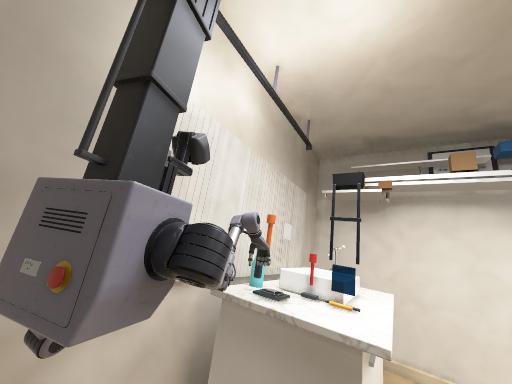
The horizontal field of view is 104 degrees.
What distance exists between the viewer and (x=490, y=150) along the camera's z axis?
2.358m

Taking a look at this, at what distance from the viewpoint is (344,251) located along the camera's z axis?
2934mm

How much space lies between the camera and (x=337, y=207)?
10.392ft

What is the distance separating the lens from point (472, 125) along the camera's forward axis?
2229mm

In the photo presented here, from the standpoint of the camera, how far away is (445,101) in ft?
6.463

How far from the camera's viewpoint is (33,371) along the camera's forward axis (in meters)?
0.705

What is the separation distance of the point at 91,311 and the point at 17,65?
0.929 meters

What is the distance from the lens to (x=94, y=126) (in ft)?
1.310

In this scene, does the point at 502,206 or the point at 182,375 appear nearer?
the point at 182,375

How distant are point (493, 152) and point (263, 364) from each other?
323.6 cm

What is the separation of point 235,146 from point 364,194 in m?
1.848

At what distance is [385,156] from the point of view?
3.003 metres

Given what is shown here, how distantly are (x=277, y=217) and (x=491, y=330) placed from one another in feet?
7.872

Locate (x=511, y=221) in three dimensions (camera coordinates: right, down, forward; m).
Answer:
(2.723, 0.314, 2.147)

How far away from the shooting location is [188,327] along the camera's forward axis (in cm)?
123.4

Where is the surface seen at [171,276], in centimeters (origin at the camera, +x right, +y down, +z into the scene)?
(-15.8, 15.8, 37.6)

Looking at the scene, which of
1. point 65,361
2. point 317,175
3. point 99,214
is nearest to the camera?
point 99,214

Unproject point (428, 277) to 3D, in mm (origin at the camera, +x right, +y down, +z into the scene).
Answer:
(2031, 1006, 2371)

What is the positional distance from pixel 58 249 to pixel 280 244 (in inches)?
78.81

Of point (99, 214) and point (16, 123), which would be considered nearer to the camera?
point (99, 214)

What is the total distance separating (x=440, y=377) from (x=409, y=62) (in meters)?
3.103

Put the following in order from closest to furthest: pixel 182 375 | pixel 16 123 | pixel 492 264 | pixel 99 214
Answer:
1. pixel 99 214
2. pixel 16 123
3. pixel 182 375
4. pixel 492 264

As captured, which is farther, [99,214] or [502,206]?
[502,206]
